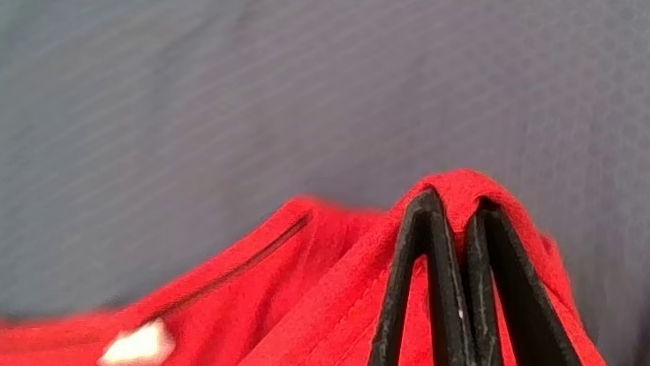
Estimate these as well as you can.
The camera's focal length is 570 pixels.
How much distance separates the camera from the surface at (x=317, y=158) (meters)? Tell me briefly.
0.261m or so.
Nearer to camera: the surface at (x=581, y=48), or the surface at (x=148, y=44)? Tell me briefly.
The surface at (x=581, y=48), it seems.
depth from camera for the surface at (x=487, y=54)
Answer in meters. Answer in a sentence.
It's 0.246m away.
The surface at (x=121, y=187) closer than 0.6m to the lens? (Y/N)
Y
The surface at (x=254, y=254) — depth (meters)? Answer in a sentence.
I'd say 0.261m.
please estimate depth for the surface at (x=335, y=7)
Answer in meters. Answer in a sentence.
The depth is 0.264m.
Distance from the surface at (x=121, y=187) to the surface at (x=148, y=44) (meters)? Tell me briefly.
Roughly 0.068m in a straight line.
